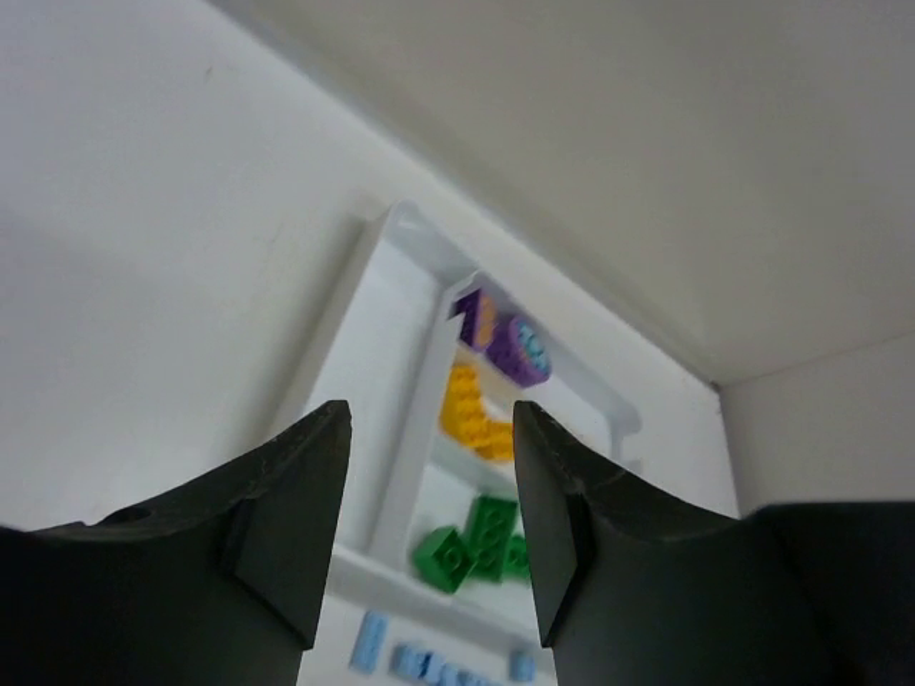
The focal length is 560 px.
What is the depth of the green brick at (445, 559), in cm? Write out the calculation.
Real size ≈ 3.7 cm
Opposite edges: (424, 538), (464, 578)
Size in pixels = √((464 - 424)² + (578 - 538)²) = 57 px
Depth = focal length × real size / size in pixels = 560 × 3.7 / 57 = 36.4 cm
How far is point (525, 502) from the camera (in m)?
0.128
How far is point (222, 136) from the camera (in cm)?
38.9
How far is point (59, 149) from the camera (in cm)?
31.0
